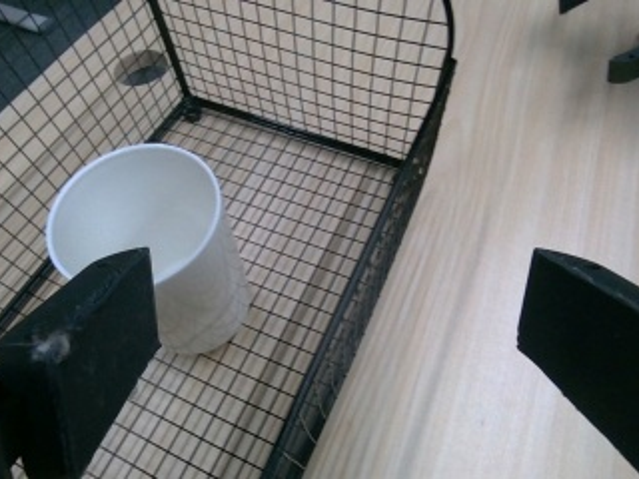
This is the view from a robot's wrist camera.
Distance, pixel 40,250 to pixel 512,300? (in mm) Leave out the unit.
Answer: 314
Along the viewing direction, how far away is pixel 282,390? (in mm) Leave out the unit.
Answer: 244
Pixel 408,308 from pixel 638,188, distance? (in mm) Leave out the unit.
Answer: 190
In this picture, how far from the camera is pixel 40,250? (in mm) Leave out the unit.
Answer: 292
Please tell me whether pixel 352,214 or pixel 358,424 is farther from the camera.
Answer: pixel 352,214
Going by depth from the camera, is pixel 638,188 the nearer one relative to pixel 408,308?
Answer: Nope
